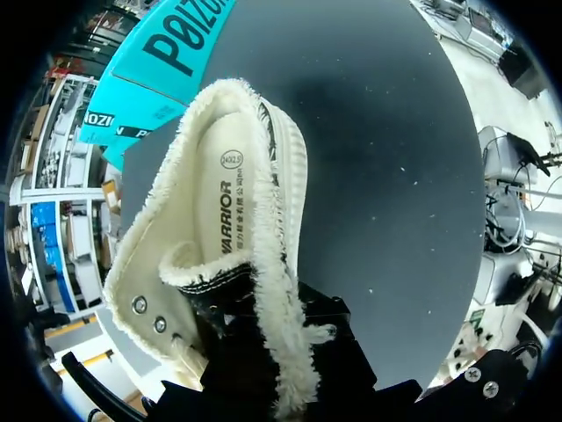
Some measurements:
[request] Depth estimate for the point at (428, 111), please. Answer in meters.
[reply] 0.124 m
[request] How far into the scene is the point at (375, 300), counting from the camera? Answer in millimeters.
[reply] 154 mm
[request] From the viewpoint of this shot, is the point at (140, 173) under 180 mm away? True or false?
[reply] false
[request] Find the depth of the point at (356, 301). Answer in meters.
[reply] 0.161 m
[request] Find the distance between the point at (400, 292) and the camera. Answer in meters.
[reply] 0.145 m
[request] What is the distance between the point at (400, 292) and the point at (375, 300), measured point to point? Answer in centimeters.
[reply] 2.7 cm
